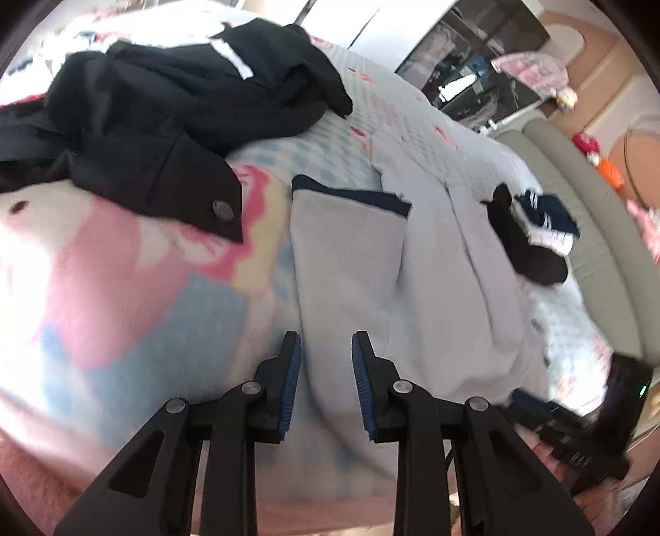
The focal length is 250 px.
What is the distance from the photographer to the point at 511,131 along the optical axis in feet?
3.416

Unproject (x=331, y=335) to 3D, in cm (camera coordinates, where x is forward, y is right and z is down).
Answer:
(12.8, 0.4, 3.1)

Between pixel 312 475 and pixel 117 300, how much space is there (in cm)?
11.5

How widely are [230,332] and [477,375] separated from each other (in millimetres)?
200

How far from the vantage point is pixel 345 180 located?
9.10 inches

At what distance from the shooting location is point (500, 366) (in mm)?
203

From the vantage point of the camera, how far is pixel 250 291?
4.32 inches

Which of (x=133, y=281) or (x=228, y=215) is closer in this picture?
(x=133, y=281)

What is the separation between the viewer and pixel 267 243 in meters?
0.135

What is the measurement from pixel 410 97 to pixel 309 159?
910mm

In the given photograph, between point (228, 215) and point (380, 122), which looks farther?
point (380, 122)

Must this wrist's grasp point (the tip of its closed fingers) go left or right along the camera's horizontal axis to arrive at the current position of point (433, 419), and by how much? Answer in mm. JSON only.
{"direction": "right", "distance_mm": 32}

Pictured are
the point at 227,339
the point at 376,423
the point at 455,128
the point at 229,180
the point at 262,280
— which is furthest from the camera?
the point at 455,128

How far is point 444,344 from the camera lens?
17.4cm

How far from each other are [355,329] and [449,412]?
0.075 metres

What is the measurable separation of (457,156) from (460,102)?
5.127 feet

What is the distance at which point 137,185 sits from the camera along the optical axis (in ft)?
0.310

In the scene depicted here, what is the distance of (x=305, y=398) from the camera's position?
11.1cm

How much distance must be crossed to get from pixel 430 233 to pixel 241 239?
181mm

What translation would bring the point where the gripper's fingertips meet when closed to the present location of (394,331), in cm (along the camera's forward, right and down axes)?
(2.6, 4.6, 0.2)

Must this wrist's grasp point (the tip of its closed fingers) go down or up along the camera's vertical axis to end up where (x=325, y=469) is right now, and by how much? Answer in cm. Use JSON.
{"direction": "down", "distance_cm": 6.3}

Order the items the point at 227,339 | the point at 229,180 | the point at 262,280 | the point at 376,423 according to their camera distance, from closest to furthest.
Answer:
the point at 376,423 < the point at 227,339 < the point at 262,280 < the point at 229,180

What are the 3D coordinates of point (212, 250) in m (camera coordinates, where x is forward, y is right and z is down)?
(0.110, -0.051, -0.011)

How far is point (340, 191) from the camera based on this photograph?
17.8 cm

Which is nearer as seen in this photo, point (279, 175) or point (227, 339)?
point (227, 339)

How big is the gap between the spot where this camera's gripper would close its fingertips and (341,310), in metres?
0.020

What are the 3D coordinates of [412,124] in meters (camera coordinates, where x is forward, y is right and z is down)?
(0.576, 0.244, -0.409)
